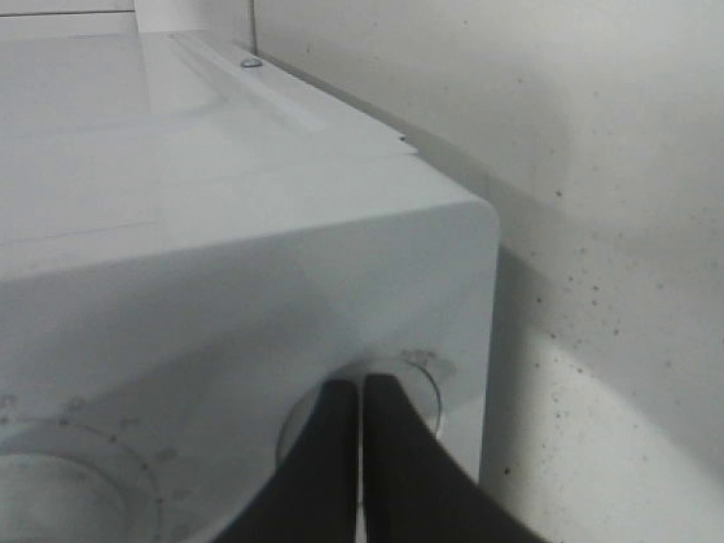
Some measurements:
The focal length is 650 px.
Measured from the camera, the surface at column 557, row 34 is 12.6cm away.
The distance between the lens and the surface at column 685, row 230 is 10.5cm.
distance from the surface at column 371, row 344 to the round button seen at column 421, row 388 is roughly 1.6cm
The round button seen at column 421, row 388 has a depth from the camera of 12.4cm.
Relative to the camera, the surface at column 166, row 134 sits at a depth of 15.6cm.
